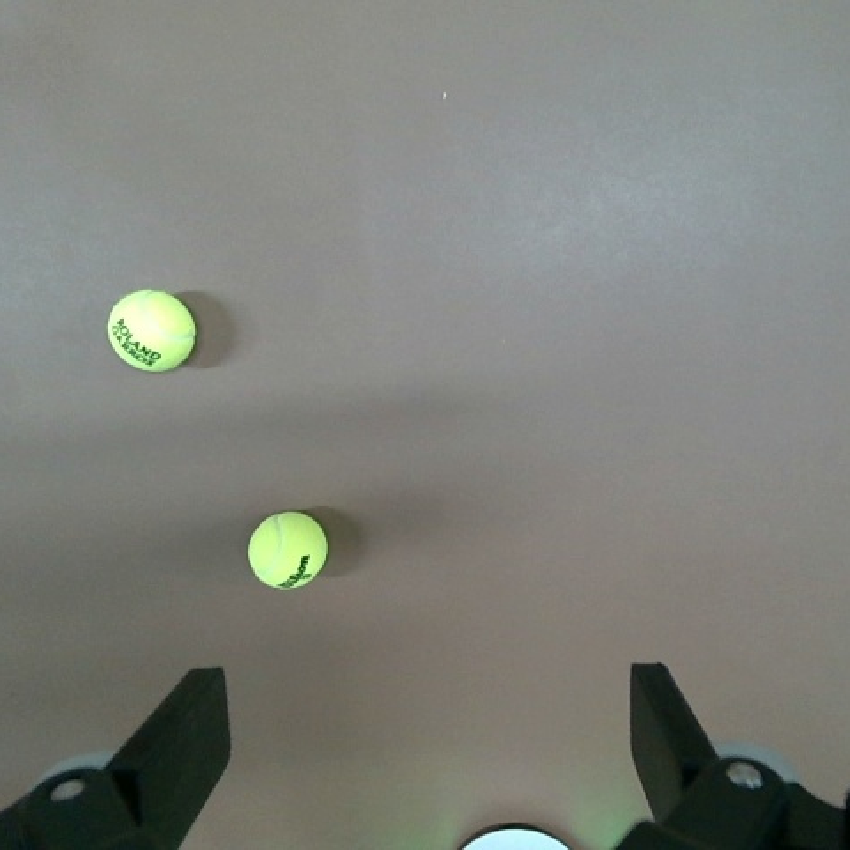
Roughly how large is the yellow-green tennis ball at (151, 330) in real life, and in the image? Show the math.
Real size ≈ 6.6 cm
Endpoints: (151, 291), (151, 370)
Size in the image = 370 - 291 = 79 px
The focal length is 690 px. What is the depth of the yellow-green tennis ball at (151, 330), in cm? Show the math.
Depth = focal length * real size / size in the image = 690 * 6.6 / 79 = 57.6 cm
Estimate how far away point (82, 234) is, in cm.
59.9
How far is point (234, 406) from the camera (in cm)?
62.6
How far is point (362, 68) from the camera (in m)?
0.564
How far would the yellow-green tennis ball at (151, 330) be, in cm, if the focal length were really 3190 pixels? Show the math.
Depth = focal length * real size / size in the image = 3190 * 6.6 / 79 = 266.5 cm
